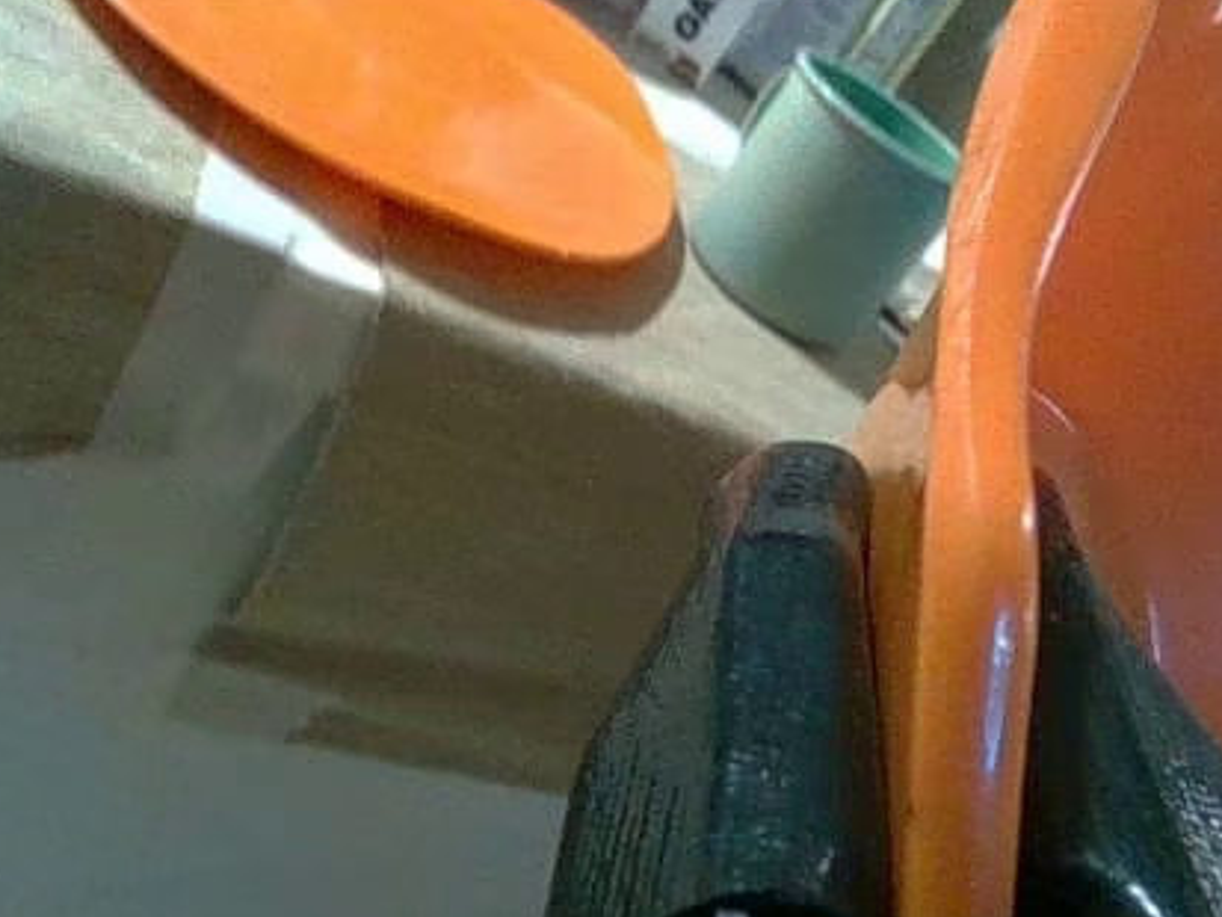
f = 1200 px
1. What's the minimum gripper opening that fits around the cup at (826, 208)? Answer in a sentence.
I'd say 0.076m.
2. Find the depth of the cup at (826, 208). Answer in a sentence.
The depth is 0.422m.
